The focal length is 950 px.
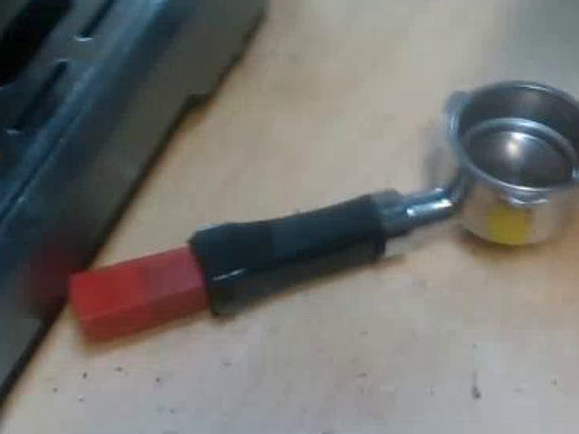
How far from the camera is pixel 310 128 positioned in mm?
415

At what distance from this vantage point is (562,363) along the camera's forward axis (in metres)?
0.348

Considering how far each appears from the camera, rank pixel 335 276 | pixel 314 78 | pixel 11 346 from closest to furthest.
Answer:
pixel 11 346 < pixel 335 276 < pixel 314 78

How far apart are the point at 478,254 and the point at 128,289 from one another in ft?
0.449

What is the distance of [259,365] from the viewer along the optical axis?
0.351 meters

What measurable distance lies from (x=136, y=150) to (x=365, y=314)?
109 millimetres

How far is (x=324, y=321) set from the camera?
1.183 feet

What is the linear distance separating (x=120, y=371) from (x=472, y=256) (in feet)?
0.468

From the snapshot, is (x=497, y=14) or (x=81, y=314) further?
(x=497, y=14)

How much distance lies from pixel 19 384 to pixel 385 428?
13.4 cm

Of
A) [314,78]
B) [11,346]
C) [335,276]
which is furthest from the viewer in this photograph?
[314,78]

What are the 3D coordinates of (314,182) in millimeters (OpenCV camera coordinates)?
(10, -14, 399)

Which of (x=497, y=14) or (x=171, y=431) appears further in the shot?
(x=497, y=14)

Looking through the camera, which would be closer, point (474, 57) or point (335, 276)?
point (335, 276)

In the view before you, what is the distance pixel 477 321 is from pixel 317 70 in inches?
5.59

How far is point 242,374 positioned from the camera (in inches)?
13.71

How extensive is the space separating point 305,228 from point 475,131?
80 mm

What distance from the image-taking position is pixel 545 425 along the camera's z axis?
334 millimetres

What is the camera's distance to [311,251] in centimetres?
35.0

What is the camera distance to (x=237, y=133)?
41.5cm

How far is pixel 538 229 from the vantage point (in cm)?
35.8

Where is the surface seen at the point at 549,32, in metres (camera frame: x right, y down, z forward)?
(0.119, -0.084, 0.444)

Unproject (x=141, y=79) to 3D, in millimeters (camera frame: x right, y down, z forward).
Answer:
(-56, -52, 369)
